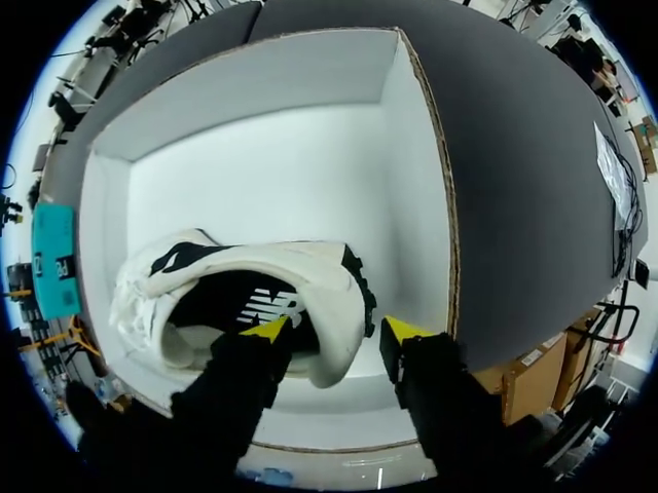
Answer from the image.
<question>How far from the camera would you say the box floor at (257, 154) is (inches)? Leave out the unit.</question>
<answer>7.8</answer>
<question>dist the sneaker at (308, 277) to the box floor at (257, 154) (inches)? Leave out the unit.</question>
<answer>6.0</answer>
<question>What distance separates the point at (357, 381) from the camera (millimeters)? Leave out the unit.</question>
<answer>183</answer>
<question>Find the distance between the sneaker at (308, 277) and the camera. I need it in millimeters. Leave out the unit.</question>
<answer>112</answer>
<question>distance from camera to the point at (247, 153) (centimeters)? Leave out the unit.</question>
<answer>20.0</answer>
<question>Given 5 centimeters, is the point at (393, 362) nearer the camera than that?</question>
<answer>no</answer>
